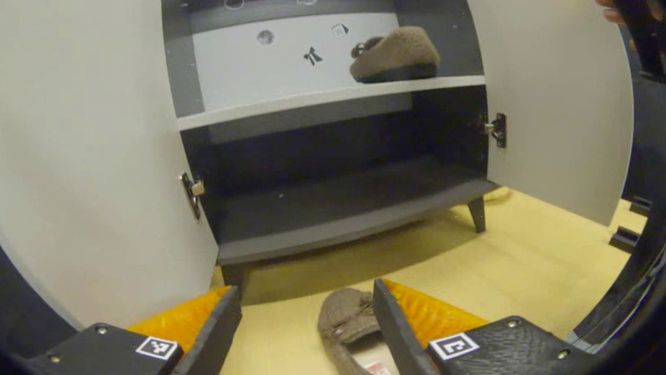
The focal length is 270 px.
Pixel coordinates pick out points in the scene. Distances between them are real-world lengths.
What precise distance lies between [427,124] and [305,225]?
363 millimetres

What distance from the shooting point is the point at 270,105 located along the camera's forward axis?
0.928ft

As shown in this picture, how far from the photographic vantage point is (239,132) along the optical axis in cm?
50.3

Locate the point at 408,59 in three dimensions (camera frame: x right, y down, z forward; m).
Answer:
(0.100, -0.175, 0.287)

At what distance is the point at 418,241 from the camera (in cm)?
46.8

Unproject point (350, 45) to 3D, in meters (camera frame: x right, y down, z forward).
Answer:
(0.047, -0.354, 0.515)

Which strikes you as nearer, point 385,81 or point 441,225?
point 385,81

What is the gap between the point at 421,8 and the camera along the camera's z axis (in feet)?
1.375

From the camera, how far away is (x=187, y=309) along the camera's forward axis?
10.8cm

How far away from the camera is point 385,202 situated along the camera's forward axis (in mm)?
403

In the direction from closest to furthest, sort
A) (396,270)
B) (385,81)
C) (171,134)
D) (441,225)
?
(171,134), (385,81), (396,270), (441,225)

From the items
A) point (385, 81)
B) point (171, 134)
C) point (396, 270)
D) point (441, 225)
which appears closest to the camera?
point (171, 134)

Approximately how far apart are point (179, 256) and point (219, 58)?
47.0 cm

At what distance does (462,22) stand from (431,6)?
0.363ft

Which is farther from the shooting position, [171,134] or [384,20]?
[384,20]

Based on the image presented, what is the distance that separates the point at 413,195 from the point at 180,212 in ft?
1.075

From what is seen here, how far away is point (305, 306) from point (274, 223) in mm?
149

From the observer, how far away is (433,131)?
1.689 feet

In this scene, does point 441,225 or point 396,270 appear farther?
point 441,225

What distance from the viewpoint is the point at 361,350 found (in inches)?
10.18

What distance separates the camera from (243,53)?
47.2cm

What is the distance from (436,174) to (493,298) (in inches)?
10.52

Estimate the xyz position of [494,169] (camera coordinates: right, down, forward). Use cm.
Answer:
(25.4, -2.3, 36.3)
